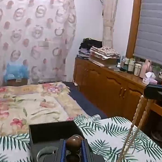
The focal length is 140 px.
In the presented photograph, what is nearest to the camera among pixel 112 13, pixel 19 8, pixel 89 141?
pixel 89 141

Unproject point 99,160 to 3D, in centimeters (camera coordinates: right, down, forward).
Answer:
(1.3, 5.3, 8.3)

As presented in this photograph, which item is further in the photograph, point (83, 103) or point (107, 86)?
point (107, 86)

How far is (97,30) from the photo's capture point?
245.0 centimetres

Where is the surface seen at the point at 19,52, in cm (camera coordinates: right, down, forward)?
(-90.5, -46.0, 194.2)

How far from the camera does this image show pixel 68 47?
7.491 ft

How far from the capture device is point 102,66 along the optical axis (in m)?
1.901

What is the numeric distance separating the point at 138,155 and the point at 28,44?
2040 millimetres

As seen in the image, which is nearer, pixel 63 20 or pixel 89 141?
pixel 89 141

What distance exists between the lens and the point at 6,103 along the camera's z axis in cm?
106.1

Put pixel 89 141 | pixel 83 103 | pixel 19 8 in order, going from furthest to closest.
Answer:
1. pixel 19 8
2. pixel 83 103
3. pixel 89 141

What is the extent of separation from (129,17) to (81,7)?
80.3 centimetres

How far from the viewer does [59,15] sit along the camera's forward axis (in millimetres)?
2051

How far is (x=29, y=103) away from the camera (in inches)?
44.41

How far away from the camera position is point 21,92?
4.218ft

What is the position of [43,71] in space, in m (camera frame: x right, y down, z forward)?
(-0.598, -0.171, 2.177)

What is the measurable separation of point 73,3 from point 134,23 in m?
1.003

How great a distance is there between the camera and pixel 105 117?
1.092 metres

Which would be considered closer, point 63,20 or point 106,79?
point 106,79

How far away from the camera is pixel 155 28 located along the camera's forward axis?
5.395 ft

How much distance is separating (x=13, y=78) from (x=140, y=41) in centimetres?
190.6

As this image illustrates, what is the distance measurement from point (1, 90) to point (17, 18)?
1127mm

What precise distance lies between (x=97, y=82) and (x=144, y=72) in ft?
2.209
